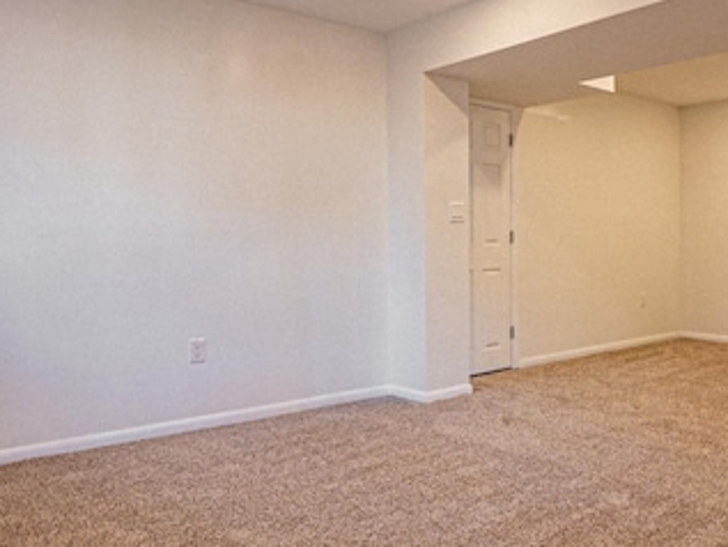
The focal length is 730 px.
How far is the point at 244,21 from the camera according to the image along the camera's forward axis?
4.59 m

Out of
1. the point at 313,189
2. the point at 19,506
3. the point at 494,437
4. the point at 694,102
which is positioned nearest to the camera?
the point at 19,506

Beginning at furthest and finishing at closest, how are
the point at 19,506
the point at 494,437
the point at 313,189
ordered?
the point at 313,189 > the point at 494,437 > the point at 19,506

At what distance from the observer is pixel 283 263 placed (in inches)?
187

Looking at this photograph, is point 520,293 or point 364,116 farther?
point 520,293

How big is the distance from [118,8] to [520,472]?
3.15 metres

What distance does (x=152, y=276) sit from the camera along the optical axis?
4295 millimetres

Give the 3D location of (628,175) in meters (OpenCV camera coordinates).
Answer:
(2.63, -0.98, 7.07)

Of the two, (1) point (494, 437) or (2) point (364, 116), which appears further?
(2) point (364, 116)

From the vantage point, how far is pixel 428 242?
493cm

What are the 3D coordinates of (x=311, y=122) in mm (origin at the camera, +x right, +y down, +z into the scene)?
(-307, -945, 4839)

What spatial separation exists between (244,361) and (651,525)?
2737 millimetres

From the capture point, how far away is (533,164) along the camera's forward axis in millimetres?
6285

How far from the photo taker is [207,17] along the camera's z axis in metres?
4.47

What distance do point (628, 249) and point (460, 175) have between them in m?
2.85

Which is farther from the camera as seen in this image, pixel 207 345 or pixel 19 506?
pixel 207 345

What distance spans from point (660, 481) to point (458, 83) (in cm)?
304

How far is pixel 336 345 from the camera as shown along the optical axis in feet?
16.3

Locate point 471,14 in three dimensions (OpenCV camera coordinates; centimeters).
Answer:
(66, -153, 441)

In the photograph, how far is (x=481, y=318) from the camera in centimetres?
581

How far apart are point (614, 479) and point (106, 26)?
11.2ft

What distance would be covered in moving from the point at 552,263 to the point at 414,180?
205cm

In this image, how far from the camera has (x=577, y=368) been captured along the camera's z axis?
598 centimetres
